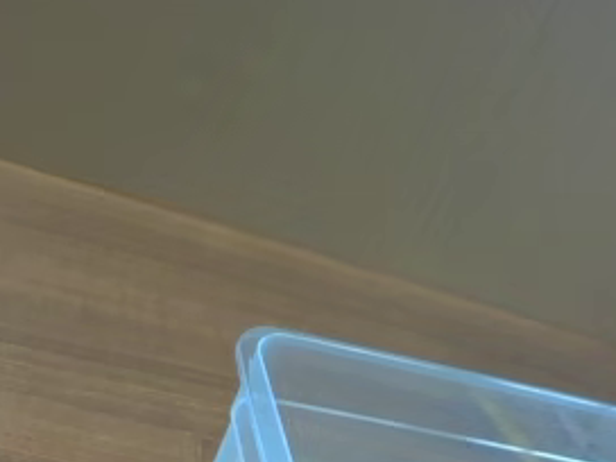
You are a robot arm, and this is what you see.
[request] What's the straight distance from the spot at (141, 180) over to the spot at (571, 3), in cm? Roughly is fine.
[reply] 35 cm
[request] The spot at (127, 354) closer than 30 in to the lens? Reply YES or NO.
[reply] YES
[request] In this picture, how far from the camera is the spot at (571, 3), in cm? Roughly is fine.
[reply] 59 cm
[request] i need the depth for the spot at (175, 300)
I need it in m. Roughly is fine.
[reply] 0.49 m
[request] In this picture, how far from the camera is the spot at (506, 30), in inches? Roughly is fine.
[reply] 23 in
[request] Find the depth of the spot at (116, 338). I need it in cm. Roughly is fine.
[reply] 42 cm
